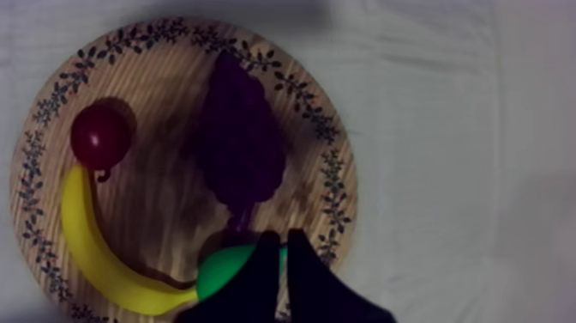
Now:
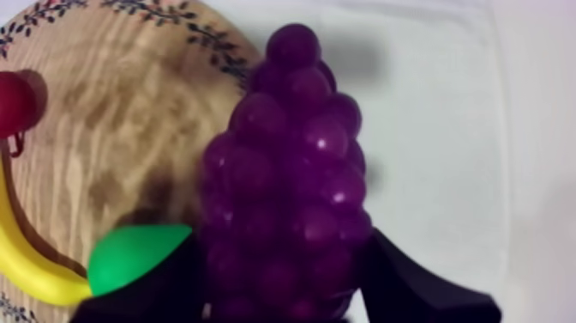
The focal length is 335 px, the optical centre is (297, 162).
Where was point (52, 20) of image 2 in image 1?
[139, 50]
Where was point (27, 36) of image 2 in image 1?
[111, 63]
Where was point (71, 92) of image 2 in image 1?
[162, 123]
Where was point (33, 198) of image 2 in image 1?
[121, 219]
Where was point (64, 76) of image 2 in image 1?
[154, 107]
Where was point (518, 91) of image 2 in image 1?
[512, 128]
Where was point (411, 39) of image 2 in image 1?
[440, 89]
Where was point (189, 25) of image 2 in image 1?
[276, 73]
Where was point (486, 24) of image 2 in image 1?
[495, 73]
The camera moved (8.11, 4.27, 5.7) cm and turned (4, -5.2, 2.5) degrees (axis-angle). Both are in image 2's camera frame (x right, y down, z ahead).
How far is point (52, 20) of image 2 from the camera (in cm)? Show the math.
Match in image 1: (139, 50)
Lens distortion: too large to triangulate
Estimated depth ≈ 18.5 cm
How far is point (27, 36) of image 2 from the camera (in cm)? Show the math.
Match in image 1: (111, 63)
Lens distortion: too large to triangulate
Estimated depth ≈ 18.0 cm
